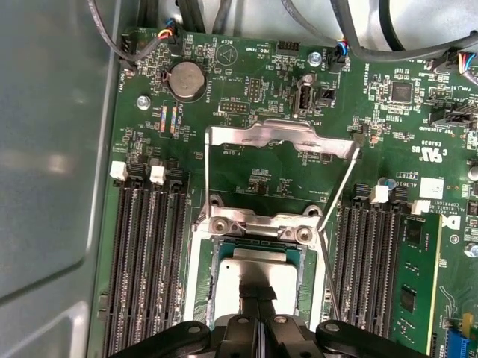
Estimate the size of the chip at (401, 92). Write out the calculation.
Actual size ≈ 1.2 cm
Edges: (391, 92), (411, 92)
Size in the image = 411 − 391 = 20 px
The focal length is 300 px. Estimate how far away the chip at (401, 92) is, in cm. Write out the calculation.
Depth = focal length × actual size ÷ size in the image = 300 × 1.2 ÷ 20 = 18.0 cm
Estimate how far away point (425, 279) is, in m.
0.138
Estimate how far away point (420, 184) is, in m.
0.167
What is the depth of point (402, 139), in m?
0.168
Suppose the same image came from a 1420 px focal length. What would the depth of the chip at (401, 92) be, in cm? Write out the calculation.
Depth = focal length × actual size ÷ size in the image = 1420 × 1.2 ÷ 20 = 85.2 cm
